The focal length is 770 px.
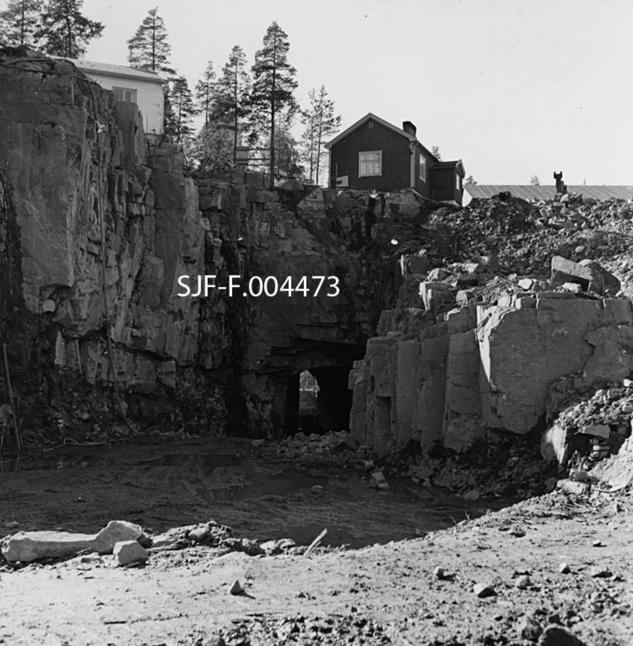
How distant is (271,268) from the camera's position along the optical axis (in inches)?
1223

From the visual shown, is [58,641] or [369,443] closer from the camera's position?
[58,641]

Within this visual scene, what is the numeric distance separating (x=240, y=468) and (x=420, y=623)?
13.9 meters

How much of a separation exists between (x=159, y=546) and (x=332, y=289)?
21.5 meters

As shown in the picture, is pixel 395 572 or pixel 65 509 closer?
pixel 395 572

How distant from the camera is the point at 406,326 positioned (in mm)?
22391

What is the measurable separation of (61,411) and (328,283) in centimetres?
1199

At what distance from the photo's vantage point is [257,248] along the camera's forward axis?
103ft

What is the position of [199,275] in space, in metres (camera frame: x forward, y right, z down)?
(28.97, -4.40, -1.78)

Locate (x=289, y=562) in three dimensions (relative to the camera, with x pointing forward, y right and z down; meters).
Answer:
(8.95, -0.32, 2.79)

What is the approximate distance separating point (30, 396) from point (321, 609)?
17967 millimetres

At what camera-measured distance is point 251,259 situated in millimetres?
31188

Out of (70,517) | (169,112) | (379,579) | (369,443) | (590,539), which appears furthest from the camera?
(169,112)

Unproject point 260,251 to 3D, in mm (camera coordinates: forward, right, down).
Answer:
(31312, -2297, -2912)

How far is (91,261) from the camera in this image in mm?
24656

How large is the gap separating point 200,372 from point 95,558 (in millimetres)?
19777

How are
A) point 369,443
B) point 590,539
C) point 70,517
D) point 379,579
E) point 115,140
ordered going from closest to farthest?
point 379,579
point 590,539
point 70,517
point 369,443
point 115,140

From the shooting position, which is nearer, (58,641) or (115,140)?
(58,641)

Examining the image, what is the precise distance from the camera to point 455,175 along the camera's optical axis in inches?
1533

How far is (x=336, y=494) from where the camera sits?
643 inches

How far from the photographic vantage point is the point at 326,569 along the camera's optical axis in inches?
331

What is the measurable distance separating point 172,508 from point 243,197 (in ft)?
61.1

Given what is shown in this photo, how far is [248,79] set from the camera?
46344 millimetres
